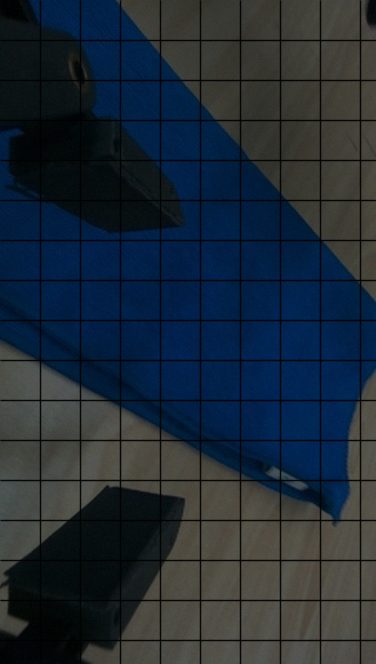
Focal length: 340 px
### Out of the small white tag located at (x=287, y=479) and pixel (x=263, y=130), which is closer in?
the small white tag located at (x=287, y=479)

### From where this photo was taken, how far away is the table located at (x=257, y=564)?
roughly 0.179 metres

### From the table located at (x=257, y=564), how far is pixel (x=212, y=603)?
roughly 0.031 metres

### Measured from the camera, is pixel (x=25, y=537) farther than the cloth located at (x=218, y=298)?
nope

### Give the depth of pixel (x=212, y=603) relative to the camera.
roughly 0.163 metres

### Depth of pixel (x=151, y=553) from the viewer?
roughly 0.075 metres

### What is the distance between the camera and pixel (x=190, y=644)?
roughly 0.154 metres

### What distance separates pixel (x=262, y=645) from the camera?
roughly 0.175 metres

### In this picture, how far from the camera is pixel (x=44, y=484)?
roughly 0.130 metres

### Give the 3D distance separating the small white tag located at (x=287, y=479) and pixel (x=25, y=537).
roughly 0.120 metres

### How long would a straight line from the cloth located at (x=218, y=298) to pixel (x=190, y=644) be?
roughly 0.163 metres

